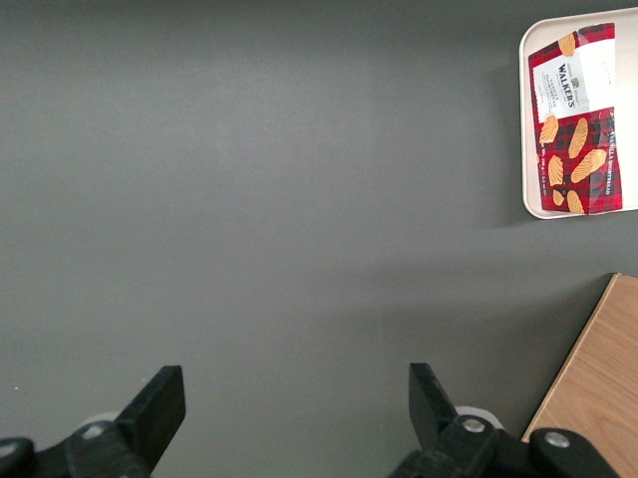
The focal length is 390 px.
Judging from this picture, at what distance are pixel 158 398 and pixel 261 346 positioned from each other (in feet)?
1.621

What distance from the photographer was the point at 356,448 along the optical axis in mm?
635

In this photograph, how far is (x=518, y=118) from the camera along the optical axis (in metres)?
0.541

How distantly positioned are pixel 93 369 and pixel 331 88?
0.572 m

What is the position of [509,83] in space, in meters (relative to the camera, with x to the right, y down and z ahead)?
(0.261, -0.224, 0.533)

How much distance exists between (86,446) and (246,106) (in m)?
0.511

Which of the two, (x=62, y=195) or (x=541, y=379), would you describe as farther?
(x=541, y=379)

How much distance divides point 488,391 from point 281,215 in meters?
0.431

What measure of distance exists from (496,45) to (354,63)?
0.643 ft

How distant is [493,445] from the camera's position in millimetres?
97

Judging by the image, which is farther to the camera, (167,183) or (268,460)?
(268,460)

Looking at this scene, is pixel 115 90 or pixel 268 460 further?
pixel 268 460

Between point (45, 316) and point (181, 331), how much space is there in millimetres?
216

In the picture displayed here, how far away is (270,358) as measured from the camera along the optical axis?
60.9 centimetres

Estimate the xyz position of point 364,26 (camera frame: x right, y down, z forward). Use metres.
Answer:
(0.058, -0.297, 0.523)

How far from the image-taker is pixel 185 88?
54.0 cm

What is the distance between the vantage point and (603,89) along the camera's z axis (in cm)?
42.7

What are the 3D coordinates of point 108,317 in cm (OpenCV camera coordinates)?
(-33.4, 11.4, 60.1)

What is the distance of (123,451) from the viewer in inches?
3.57

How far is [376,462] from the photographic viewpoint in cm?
63.9

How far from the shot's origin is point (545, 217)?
0.559m
